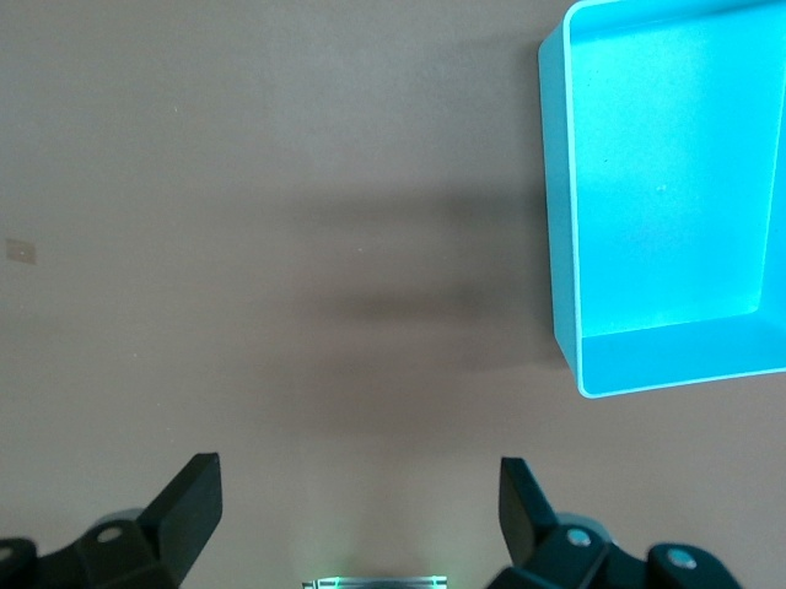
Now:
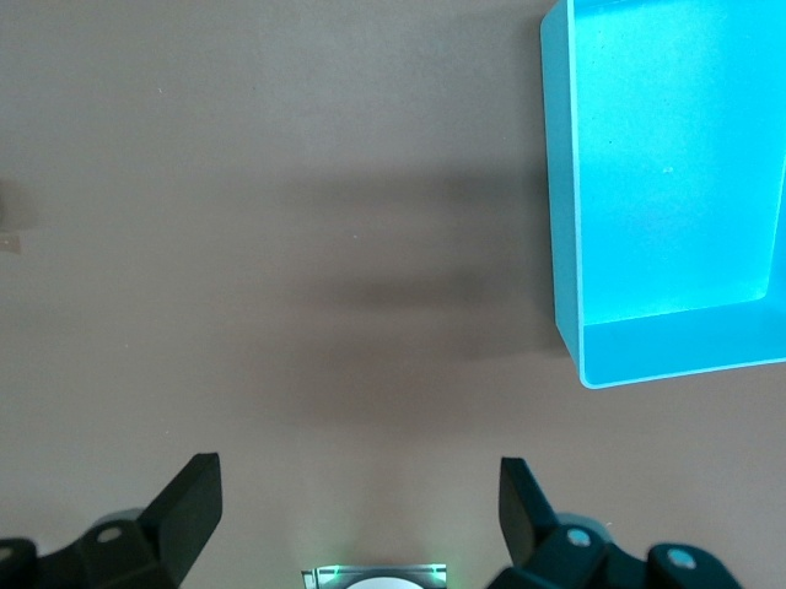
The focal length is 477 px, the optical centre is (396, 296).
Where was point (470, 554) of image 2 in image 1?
[471, 565]
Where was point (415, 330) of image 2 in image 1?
[418, 342]
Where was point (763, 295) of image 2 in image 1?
[755, 308]
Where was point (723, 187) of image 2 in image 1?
[715, 204]
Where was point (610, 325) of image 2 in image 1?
[608, 338]
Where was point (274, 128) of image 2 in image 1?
[283, 145]
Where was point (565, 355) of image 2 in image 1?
[564, 366]
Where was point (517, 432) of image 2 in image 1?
[517, 443]
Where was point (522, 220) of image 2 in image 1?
[522, 235]
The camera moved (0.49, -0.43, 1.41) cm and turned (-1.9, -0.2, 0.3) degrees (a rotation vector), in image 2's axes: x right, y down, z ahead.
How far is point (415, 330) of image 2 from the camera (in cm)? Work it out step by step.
Match in image 1: (418, 342)
Lens distortion: small
Corrected for the turn = (418, 342) rotated by (1.9, 0.2, -0.3) degrees = (420, 326)
Disparity in x = 420 - 415 = 5 px, too small to triangulate
Depth by eye: about 51.4 cm
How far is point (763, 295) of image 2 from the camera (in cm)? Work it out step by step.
Match in image 1: (755, 308)
Lens distortion: small
Corrected for the turn = (755, 308) rotated by (1.9, 0.2, -0.3) degrees = (758, 290)
Disparity in x = 758 - 763 = -5 px, too small to triangulate
Depth by eye: about 49.4 cm
